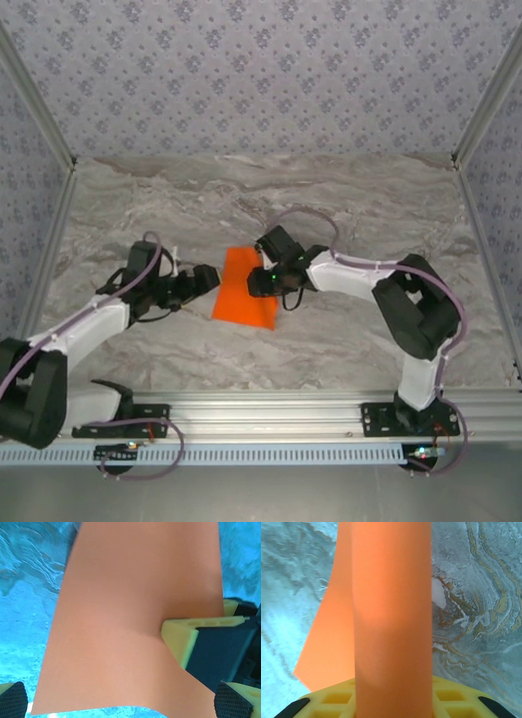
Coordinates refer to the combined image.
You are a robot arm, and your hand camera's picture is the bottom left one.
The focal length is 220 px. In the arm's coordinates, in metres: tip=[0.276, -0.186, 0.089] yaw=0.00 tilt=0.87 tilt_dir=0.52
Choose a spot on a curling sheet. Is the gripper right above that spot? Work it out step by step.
Curling sheet: at (131, 605)
Spot straight below the gripper: (36, 659)
Error right in the picture: about 0.073 m
Error up in the picture: about 0.035 m
Picture right, in the arm's axes = (cos(yaw), sin(yaw)) = (cos(0.00), sin(0.00)) = (1.000, 0.000)
Picture up, in the arm's axes = (-sin(yaw), cos(yaw)) = (0.000, 1.000)
Move = error right * picture right + error up * picture up = 0.073 * (1.000, 0.000) + 0.035 * (0.000, 1.000) = (0.073, 0.035) m
New position = tip + move = (0.276, -0.186) + (0.073, 0.035) = (0.349, -0.151) m
Length of the move = sqrt(0.073^2 + 0.035^2) = 0.081 m
Lined up (within 0.02 m)? 0.081 >= 0.02, so no
